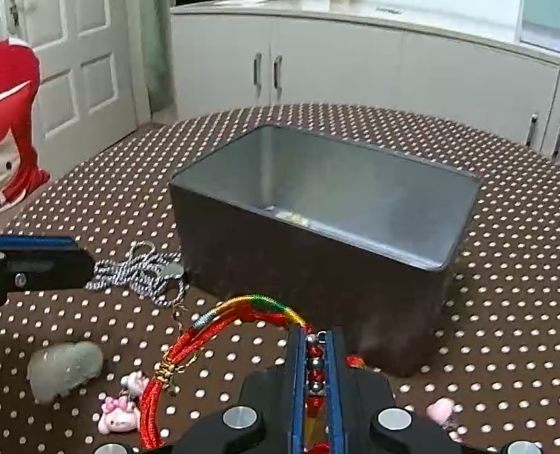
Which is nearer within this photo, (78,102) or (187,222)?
(187,222)

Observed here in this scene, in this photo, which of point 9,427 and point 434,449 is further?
point 9,427

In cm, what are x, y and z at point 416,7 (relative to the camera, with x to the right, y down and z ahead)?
(44.6, -74.5, 121.7)

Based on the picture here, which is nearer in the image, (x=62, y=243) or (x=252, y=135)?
(x=62, y=243)

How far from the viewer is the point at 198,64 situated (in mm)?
1241

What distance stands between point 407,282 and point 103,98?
220.3 cm

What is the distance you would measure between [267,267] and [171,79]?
2.553 meters

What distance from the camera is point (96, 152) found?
203.8cm

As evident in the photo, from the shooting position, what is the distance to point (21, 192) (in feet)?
2.885

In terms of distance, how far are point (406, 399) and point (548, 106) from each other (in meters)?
0.870

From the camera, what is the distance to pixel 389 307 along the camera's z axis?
165 mm

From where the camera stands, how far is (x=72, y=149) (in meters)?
1.874

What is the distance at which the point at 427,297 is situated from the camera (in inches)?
6.02

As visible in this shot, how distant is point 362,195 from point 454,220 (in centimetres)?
5.9

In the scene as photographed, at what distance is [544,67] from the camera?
28.64 inches

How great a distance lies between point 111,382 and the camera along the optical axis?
0.181 meters

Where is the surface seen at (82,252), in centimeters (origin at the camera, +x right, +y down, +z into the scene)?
(-8.6, 1.1, 16.7)

